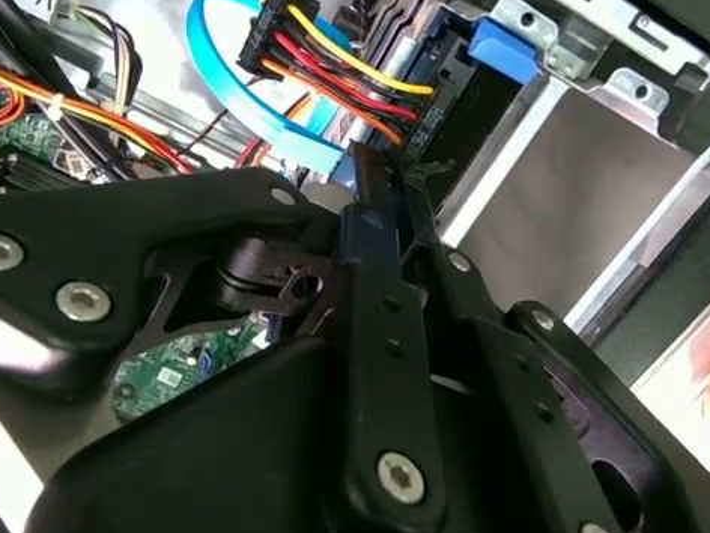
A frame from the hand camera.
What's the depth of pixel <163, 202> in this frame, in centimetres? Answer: Approx. 9.4 centimetres
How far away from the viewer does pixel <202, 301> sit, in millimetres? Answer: Approx. 108 millimetres
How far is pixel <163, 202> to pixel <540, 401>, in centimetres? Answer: Approx. 6.5 centimetres
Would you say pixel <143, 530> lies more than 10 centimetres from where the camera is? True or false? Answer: False
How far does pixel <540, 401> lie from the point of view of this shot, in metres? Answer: Approx. 0.087 metres
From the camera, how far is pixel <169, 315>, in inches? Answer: Approx. 4.0 inches
